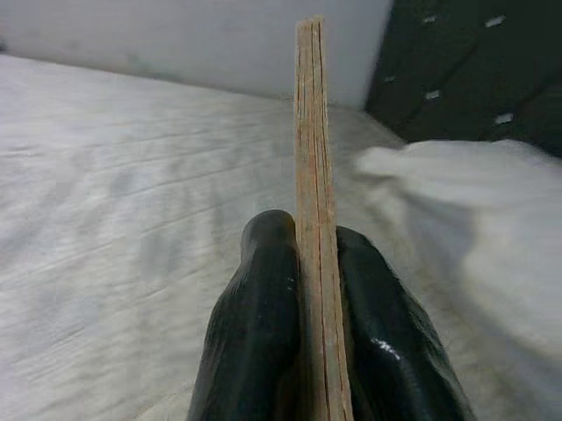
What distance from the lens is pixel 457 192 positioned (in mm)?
465

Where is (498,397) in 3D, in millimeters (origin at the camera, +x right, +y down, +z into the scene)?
(205, 180, 339)

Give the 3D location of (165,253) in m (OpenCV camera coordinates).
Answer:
(-0.140, 0.051, 0.421)

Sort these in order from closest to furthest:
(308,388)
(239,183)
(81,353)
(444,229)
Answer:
(308,388) → (81,353) → (444,229) → (239,183)

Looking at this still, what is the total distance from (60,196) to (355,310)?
1.719 feet

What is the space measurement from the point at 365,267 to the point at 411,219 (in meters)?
0.46

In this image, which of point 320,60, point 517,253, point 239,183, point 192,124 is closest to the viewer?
point 320,60

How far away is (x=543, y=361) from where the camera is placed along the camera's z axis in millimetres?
294

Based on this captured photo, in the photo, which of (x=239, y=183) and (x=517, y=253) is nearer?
(x=517, y=253)

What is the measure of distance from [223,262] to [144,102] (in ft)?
2.30

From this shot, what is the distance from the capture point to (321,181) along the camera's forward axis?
8.6 centimetres

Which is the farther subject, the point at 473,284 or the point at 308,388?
the point at 473,284

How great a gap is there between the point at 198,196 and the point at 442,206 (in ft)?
1.17

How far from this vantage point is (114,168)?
582 millimetres

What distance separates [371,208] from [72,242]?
45.2 cm

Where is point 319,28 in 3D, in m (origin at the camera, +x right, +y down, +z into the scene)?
(0.013, -0.065, 0.127)

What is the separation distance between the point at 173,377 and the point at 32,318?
136 mm

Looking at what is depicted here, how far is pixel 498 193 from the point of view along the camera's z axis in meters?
0.44

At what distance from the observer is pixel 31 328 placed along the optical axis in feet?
0.98

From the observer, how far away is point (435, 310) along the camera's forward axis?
445 mm

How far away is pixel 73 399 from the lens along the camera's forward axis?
0.26m

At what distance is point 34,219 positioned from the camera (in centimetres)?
42.5
